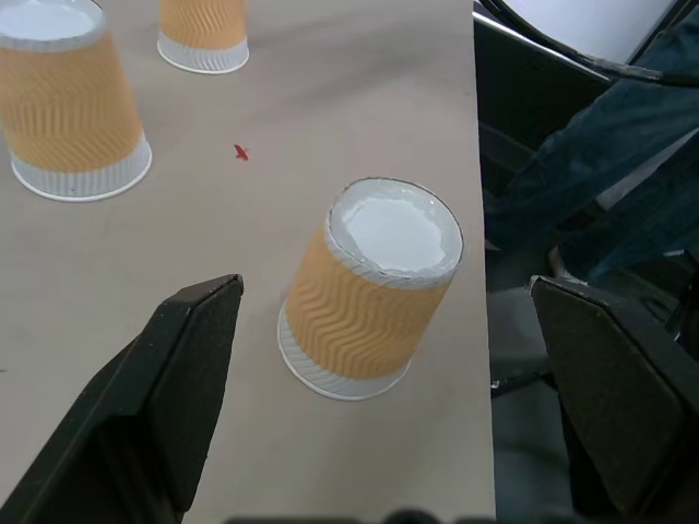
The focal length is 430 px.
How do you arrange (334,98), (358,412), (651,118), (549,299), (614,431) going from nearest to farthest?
(614,431) → (549,299) → (358,412) → (334,98) → (651,118)

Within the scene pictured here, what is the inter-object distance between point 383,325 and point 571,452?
9.3cm

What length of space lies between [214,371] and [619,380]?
7.0cm

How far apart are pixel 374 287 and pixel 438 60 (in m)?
0.363

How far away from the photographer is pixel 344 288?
15.8 centimetres

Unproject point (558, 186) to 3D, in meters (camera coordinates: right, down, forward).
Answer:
(0.522, -0.195, 1.064)

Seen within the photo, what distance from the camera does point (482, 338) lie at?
23.9 cm

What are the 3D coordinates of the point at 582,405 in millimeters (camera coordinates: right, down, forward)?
(42, 25, 77)

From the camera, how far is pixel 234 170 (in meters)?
0.280

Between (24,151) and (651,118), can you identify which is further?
(651,118)

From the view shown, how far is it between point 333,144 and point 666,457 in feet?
0.941

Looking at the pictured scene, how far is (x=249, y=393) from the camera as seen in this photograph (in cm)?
19.8

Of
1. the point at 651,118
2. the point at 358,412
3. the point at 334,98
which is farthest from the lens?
the point at 651,118

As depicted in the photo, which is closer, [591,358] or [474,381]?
[591,358]

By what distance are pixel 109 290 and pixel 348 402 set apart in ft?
0.425

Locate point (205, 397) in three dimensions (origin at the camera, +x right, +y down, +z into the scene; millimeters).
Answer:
(-25, 24, 77)

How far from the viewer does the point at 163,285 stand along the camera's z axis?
221mm

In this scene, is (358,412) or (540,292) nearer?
(540,292)

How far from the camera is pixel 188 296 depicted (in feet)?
0.265

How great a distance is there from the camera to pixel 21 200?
9.19 inches

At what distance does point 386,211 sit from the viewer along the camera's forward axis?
17.1 centimetres

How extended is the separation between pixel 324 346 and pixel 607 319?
0.125 meters

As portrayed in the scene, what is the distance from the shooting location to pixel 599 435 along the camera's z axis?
0.072 meters
